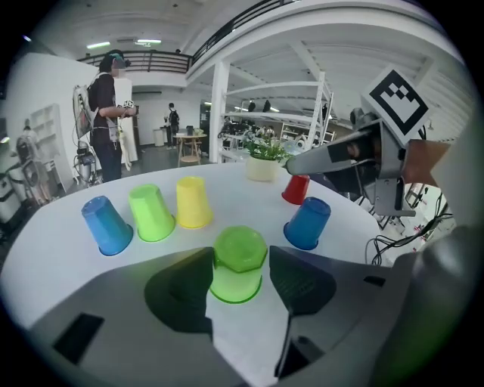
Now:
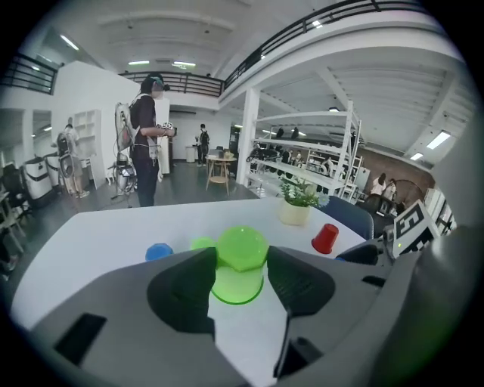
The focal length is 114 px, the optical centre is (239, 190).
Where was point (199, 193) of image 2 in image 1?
hidden
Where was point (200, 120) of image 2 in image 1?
[167, 99]
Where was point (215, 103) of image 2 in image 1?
[182, 79]
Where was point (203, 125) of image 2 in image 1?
[171, 104]
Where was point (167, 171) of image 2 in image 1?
[135, 158]
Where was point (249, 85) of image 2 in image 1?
[218, 58]
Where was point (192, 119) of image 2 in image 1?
[158, 99]
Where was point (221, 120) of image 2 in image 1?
[189, 98]
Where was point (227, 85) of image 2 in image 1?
[195, 60]
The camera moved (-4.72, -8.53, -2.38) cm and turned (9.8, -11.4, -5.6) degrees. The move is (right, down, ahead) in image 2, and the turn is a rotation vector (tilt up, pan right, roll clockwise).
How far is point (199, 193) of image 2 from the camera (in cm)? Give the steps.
Match in image 1: hidden, so can't triangulate
Estimated depth ≈ 226.0 cm
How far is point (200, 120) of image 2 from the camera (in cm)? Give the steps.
Match in image 1: (167, 99)
Lens distortion: too large to triangulate
Estimated depth ≈ 491.6 cm
